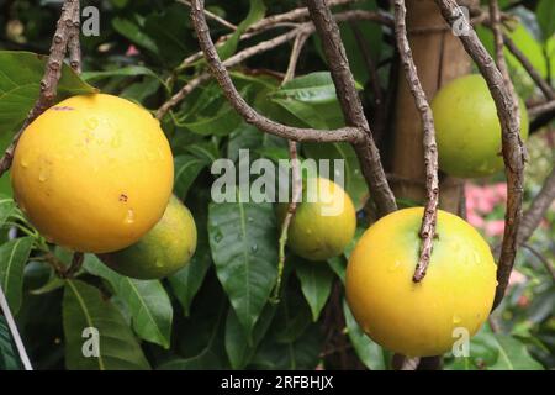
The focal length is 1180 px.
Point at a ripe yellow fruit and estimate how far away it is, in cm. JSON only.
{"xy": [93, 173], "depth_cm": 58.5}
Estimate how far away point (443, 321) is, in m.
0.60
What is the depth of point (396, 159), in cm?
91.9
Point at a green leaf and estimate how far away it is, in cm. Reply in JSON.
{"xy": [244, 254], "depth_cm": 83.5}
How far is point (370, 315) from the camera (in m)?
0.61
